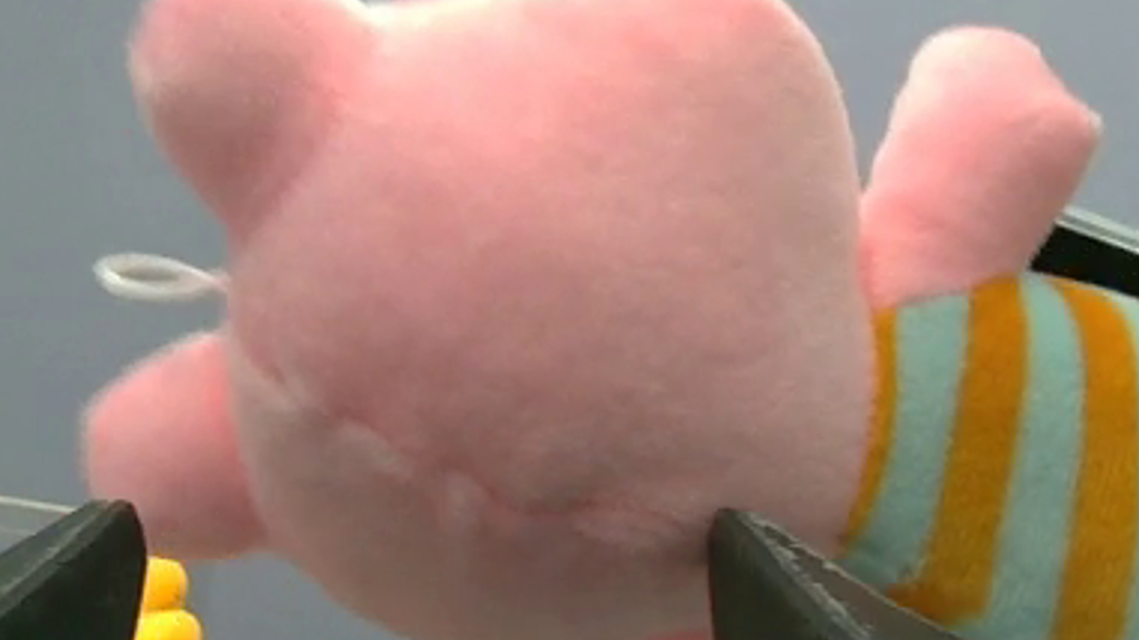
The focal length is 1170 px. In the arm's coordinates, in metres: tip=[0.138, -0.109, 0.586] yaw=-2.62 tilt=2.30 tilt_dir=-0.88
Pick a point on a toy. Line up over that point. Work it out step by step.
Toy: at (569, 288)
Going straight down, the gripper lands at: (421, 522)
Gap right in the image ~ 0.011 m
Gap up in the image ~ -0.015 m (measured in the arm's xy plane; from this camera angle, the point appears above the landing spot)
Image right, in the arm's axes = (cos(yaw), sin(yaw)) = (cos(-2.62), sin(-2.62)) = (-0.867, -0.498)
Image up, in the arm's axes = (-sin(yaw), cos(yaw)) = (0.498, -0.867)
Move = gap right * image right + gap up * image up = 0.011 * (-0.867, -0.498) + (-0.015) * (0.498, -0.867) = (-0.017, 0.008) m
New position = tip + move = (0.138, -0.109) + (-0.017, 0.008) = (0.121, -0.101) m
Length of the move = sqrt((-0.017)**2 + 0.008**2) = 0.019 m
Lined up before the move (within 0.02 m)? 0.019 < 0.02, so yes
